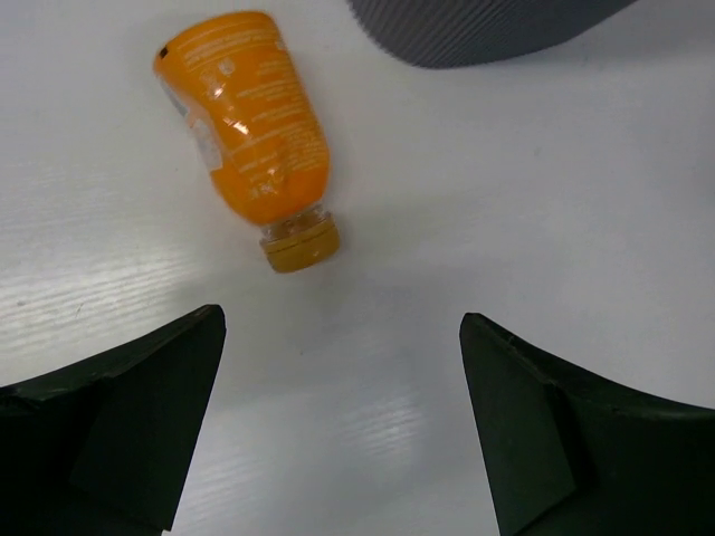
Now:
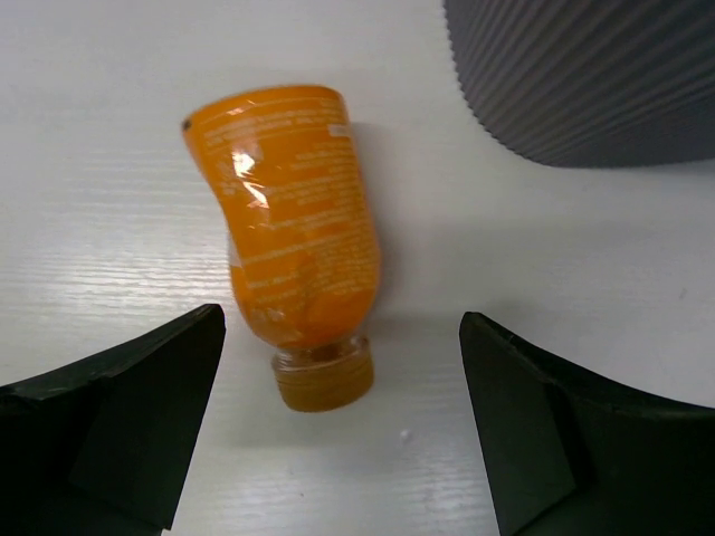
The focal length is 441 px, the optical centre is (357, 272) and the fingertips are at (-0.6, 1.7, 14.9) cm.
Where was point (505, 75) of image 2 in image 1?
out of view
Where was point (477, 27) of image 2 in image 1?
out of view
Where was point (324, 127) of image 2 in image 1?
[272, 43]
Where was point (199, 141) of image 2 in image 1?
[179, 63]
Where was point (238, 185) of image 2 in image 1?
[219, 92]
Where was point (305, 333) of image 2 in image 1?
[286, 202]
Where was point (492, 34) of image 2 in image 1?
out of view
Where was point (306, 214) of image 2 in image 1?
[274, 108]
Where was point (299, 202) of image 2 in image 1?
[267, 99]
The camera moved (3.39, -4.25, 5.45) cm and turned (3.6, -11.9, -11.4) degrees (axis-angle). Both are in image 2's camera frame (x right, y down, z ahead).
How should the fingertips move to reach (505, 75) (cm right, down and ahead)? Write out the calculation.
In image 1: out of view, so can't triangulate
Depth by eye ≈ 16.7 cm
Right of the camera = (x - centre x) * depth / focal length = (505 - 357) * 16.7 / 441 = 5.6 cm
Down from the camera = (y - centre y) * depth / focal length = (75 - 272) * 16.7 / 441 = -7.5 cm
Offset = (right, down, depth) - fingertips = (5.6, -7.5, 16.7) - (-0.6, 1.7, 14.9) = (6.2, -9.2, 1.8) cm
Between the fingers? no
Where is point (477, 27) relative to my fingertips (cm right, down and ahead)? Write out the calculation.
In image 1: out of view, so can't triangulate
Depth by eye ≈ 17.3 cm
Right of the camera = (x - centre x) * depth / focal length = (477 - 357) * 17.3 / 441 = 4.7 cm
Down from the camera = (y - centre y) * depth / focal length = (27 - 272) * 17.3 / 441 = -9.6 cm
Offset = (right, down, depth) - fingertips = (4.7, -9.6, 17.3) - (-0.6, 1.7, 14.9) = (5.3, -11.3, 2.4) cm
Between the fingers? no
